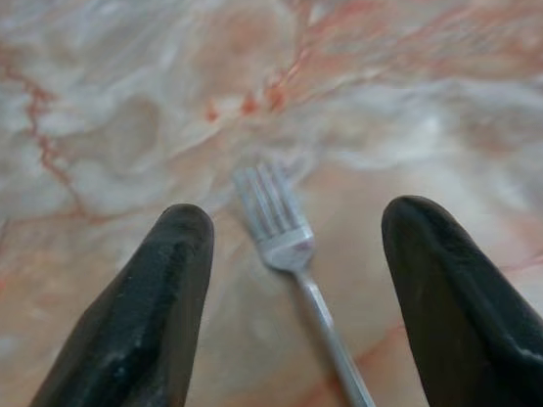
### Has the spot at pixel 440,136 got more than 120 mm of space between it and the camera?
Yep

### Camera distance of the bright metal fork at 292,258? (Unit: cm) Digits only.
17.0

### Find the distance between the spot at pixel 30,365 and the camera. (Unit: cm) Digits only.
16.0

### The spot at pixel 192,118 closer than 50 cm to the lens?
Yep

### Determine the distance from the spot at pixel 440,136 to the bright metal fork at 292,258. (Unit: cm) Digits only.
10.4

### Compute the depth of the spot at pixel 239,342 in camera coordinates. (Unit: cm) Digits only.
15.1

